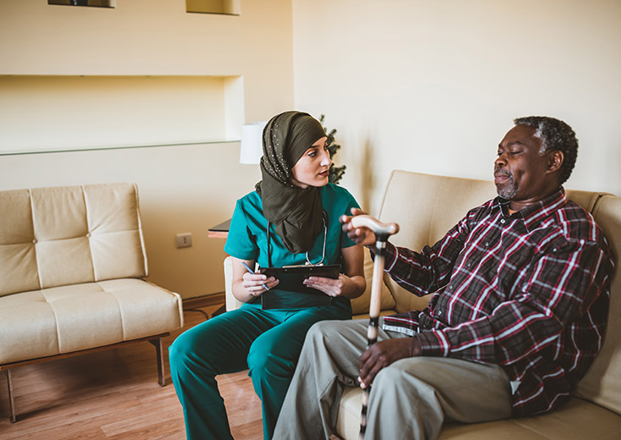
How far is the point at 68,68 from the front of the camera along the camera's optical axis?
10.6 feet

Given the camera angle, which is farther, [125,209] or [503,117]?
[125,209]

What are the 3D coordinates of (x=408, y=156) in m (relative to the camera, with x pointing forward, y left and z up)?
(2.89, -0.49, 0.32)

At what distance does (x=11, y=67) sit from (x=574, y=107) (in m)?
2.76

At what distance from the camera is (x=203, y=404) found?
1922 millimetres

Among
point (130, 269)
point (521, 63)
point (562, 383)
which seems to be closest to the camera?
point (562, 383)

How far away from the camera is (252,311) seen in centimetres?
211

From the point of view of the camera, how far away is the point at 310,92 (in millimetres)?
3764

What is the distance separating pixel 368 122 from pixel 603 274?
181cm

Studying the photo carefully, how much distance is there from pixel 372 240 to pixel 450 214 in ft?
1.89

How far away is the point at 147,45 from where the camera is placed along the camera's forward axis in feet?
11.2

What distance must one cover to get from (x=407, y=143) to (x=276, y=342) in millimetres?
1399

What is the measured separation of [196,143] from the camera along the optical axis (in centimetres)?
365

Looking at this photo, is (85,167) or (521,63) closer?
(521,63)

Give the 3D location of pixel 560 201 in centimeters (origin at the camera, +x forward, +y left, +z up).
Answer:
(165, -71, 5)

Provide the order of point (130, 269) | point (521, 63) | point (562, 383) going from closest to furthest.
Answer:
point (562, 383), point (521, 63), point (130, 269)

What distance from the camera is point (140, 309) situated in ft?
8.50

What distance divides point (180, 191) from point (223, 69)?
82 cm

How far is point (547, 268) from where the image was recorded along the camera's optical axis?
153 cm

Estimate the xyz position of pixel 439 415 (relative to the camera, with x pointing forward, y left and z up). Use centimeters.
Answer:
(147, -33, -50)

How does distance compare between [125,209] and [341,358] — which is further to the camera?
[125,209]

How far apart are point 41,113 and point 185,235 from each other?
43.3 inches

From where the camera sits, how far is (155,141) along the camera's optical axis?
12.2ft
